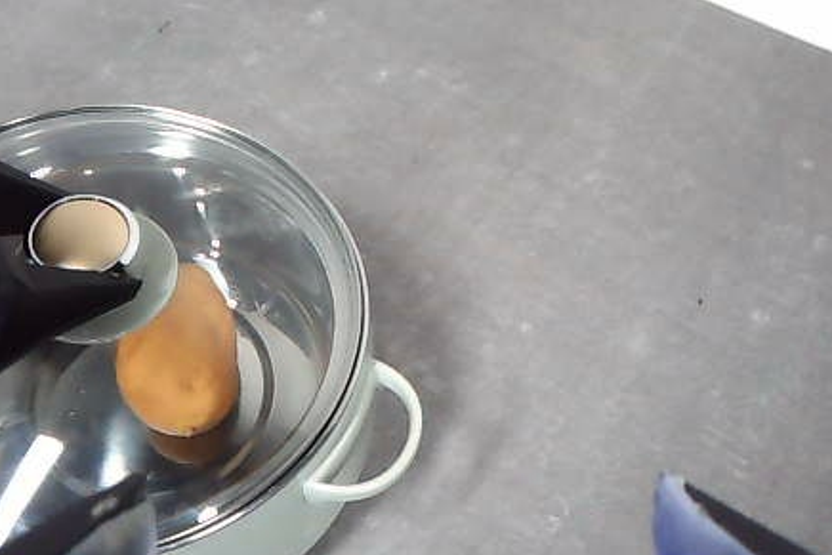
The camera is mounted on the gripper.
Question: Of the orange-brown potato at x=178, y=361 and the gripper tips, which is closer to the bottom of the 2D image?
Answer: the gripper tips

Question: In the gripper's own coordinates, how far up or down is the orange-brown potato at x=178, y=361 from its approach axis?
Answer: down 0.097 m

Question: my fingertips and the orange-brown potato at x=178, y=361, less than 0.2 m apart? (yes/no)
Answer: no

